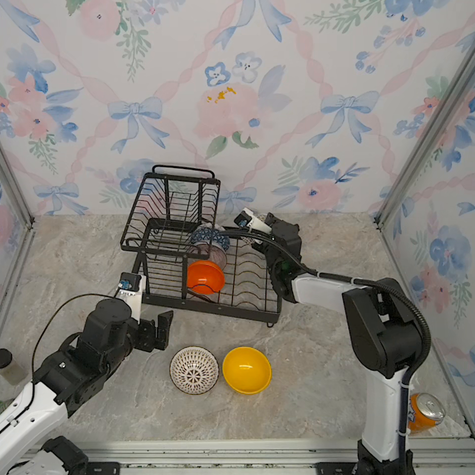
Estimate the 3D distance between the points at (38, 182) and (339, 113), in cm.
89.8
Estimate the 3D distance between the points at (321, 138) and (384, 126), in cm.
16.6
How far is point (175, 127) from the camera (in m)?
1.023
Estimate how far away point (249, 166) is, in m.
1.116
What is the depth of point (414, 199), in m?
1.115
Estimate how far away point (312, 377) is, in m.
0.900
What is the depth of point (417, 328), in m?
0.571
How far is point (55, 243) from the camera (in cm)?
116.1
